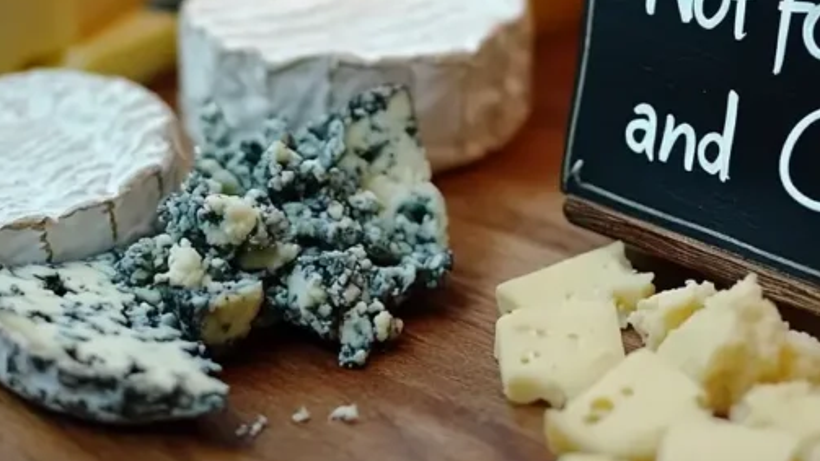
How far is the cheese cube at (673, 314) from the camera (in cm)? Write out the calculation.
Opposite edges: (643, 343), (712, 283)
Actual size ≈ 2.4 cm
Size in the image = √((712 - 643)² + (343 - 283)²) = 91 px
Focal length ≈ 2180 px
Distance from the camera = focal length · actual size / size in the image = 2180 · 2.4 / 91 = 57.5 cm
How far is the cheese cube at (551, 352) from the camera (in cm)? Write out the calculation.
Opposite edges: (494, 352), (625, 352)
Actual size ≈ 3.4 cm
Size in the image = 625 - 494 = 131 px
Distance from the camera = focal length · actual size / size in the image = 2180 · 3.4 / 131 = 56.6 cm
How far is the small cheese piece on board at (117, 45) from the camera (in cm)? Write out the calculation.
Opposite edges: (60, 56), (176, 56)
Actual size ≈ 3.8 cm
Size in the image = 176 - 60 = 116 px
Distance from the camera = focal length · actual size / size in the image = 2180 · 3.8 / 116 = 71.4 cm
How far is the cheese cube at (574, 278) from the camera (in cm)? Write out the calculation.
Opposite edges: (500, 314), (634, 268)
Actual size ≈ 3.8 cm
Size in the image = √((634 - 500)² + (314 - 268)²) = 142 px
Distance from the camera = focal length · actual size / size in the image = 2180 · 3.8 / 142 = 58.3 cm
